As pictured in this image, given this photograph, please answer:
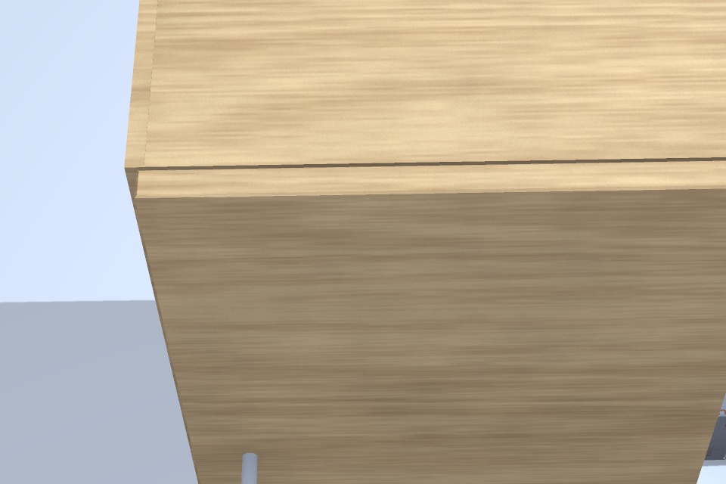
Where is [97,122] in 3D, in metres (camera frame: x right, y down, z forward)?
(-0.224, -0.100, 1.430)

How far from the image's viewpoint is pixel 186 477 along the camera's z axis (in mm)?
1244

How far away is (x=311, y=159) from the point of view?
0.696 metres

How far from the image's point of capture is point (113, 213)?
54.23 inches

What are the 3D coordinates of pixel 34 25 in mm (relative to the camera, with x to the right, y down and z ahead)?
(-289, -191, 1492)

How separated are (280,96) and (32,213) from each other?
0.705 meters

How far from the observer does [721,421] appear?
3.911ft

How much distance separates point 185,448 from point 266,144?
59.7cm

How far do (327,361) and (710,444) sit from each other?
507 millimetres

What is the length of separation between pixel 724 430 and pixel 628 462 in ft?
1.101

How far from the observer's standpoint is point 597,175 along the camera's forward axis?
68.8 centimetres

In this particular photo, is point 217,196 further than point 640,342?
No

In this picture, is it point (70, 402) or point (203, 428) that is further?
point (70, 402)

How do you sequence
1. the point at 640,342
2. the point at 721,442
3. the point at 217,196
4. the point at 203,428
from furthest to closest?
the point at 721,442 > the point at 203,428 > the point at 640,342 > the point at 217,196

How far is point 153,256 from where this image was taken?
0.724 meters

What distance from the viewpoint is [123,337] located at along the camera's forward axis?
51.65 inches

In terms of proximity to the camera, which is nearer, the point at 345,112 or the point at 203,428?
the point at 345,112

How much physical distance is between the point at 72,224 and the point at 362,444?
566mm

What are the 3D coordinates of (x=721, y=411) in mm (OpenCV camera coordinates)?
(251, 118, 1187)

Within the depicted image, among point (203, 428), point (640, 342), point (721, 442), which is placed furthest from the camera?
point (721, 442)

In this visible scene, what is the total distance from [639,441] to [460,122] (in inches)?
9.66

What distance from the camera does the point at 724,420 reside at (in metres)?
1.191

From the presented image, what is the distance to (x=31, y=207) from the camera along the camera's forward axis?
1.383 m
